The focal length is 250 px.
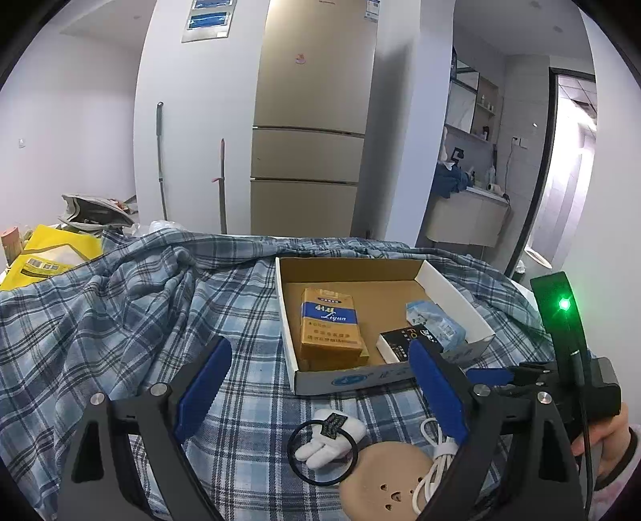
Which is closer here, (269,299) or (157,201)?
(269,299)

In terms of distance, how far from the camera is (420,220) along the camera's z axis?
1.425m

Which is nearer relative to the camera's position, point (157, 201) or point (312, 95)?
point (312, 95)

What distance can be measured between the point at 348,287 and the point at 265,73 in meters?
1.037

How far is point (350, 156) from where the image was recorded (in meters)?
1.090

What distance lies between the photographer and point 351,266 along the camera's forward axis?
0.359 metres

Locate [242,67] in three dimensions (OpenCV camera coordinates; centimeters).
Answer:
(-49.1, -127.8, 110.3)

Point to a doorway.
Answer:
(560, 179)

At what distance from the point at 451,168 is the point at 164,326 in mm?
1618

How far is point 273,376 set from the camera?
21.9 centimetres

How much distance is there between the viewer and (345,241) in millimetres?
506

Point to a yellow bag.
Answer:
(43,257)

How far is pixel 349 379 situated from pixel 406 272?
243 millimetres

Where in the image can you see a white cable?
(441, 451)

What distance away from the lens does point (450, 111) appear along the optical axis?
4.584ft

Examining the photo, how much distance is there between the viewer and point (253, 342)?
0.829 feet

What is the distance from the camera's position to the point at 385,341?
0.800 ft

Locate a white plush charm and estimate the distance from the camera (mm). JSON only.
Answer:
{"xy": [324, 444], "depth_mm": 146}

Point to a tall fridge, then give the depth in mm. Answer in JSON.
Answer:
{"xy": [312, 120], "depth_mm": 968}

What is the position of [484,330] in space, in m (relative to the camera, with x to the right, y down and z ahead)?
(0.206, 0.075, 0.251)

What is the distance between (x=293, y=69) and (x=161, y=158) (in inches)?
42.61

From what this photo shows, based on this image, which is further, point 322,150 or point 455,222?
point 455,222
